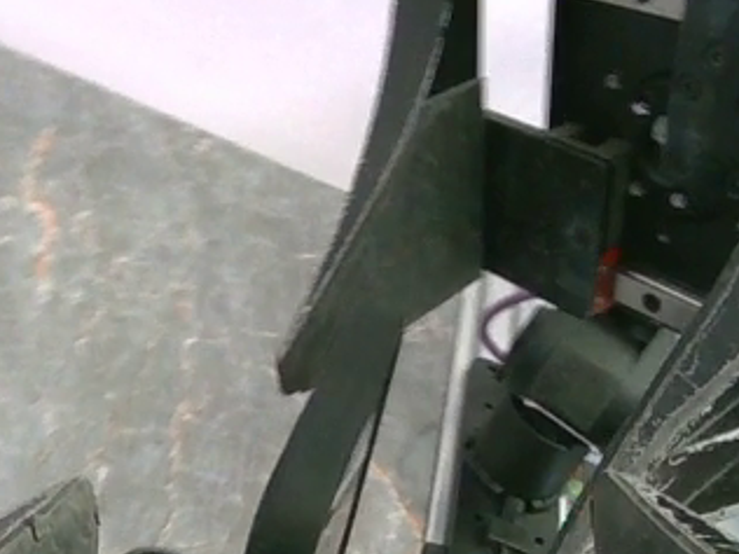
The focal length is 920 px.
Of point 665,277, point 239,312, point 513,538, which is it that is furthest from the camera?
point 239,312

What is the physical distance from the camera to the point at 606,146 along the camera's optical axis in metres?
0.234

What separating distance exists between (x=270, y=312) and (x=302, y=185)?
0.169 m

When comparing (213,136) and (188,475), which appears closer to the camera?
(188,475)

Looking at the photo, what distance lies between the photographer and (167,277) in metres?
0.610

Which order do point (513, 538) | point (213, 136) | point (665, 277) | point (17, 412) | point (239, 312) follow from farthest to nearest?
point (213, 136) > point (239, 312) > point (513, 538) > point (17, 412) > point (665, 277)

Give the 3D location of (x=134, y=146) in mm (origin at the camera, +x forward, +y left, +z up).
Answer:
(714, 180, 99)

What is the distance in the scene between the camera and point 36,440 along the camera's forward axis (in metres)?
0.469

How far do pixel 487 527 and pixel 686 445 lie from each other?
0.364m

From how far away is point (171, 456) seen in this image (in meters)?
0.494

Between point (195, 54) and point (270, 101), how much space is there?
0.234ft

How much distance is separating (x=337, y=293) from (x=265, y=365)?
353mm

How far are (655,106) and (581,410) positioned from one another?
10.69 inches

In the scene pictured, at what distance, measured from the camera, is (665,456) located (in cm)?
17.5

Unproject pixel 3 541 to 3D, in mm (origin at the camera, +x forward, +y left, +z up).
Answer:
(109, 45, -33)

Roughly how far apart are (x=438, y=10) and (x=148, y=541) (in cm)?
32.0

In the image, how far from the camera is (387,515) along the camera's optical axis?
20.42 inches

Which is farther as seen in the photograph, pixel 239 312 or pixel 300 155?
pixel 300 155

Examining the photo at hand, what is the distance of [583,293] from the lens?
24.8cm

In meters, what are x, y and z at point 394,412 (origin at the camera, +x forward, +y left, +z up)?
(0.585, -0.016, -0.088)

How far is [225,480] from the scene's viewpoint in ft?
1.625

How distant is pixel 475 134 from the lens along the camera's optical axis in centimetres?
24.8
